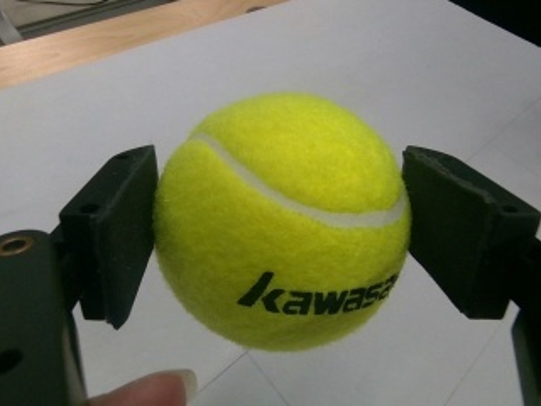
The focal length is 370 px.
* **the spot at pixel column 207, row 386/the ball at column 281, row 222 closer to camera:** The ball at column 281, row 222.
* **the spot at pixel column 298, row 342/the spot at pixel column 398, row 310 closer to camera:** The spot at pixel column 298, row 342.
* **the spot at pixel column 459, row 180/the spot at pixel column 92, row 41 closer to camera:** The spot at pixel column 459, row 180.
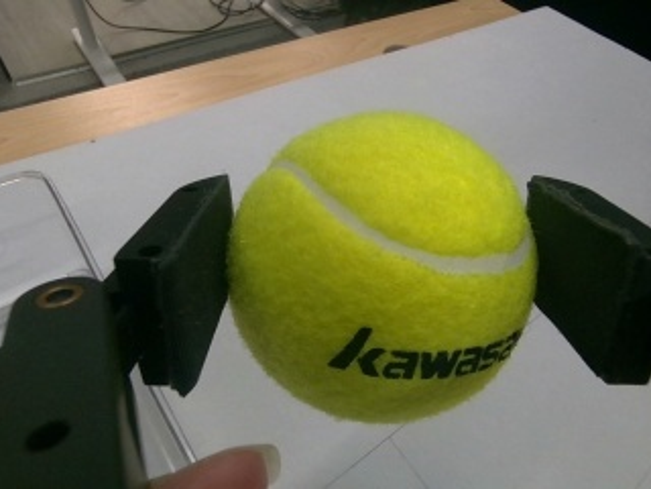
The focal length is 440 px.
* **the yellow tennis ball at column 381, row 265/the spot at pixel column 513, row 109 closer to camera:** The yellow tennis ball at column 381, row 265.
* **the spot at pixel column 432, row 267/the spot at pixel column 218, row 357 closer to camera:** The spot at pixel column 432, row 267.
* **the spot at pixel column 123, row 155/the spot at pixel column 314, row 82 closer to camera:** The spot at pixel column 123, row 155.
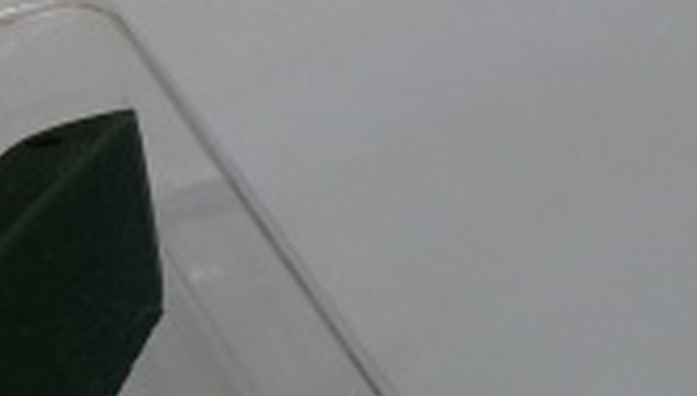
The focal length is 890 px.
* **the spot at pixel column 279, row 210/the spot at pixel column 173, row 393 closer to camera:** The spot at pixel column 173, row 393.
* **the spot at pixel column 356, row 55/the spot at pixel column 478, row 193 closer to camera:** The spot at pixel column 478, row 193.
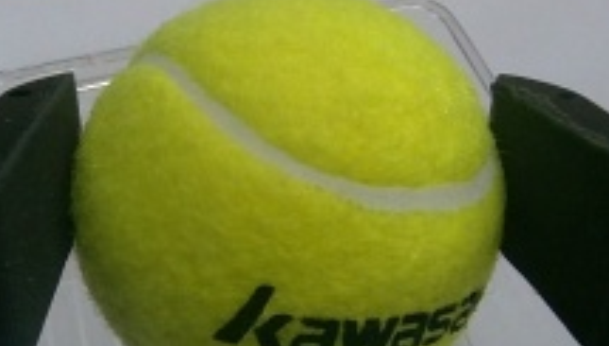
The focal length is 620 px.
* **the spot at pixel column 545, row 15/the ball at column 287, row 202 closer to camera:** The ball at column 287, row 202.
* **the spot at pixel column 182, row 4/the spot at pixel column 279, row 174 closer to camera:** The spot at pixel column 279, row 174.
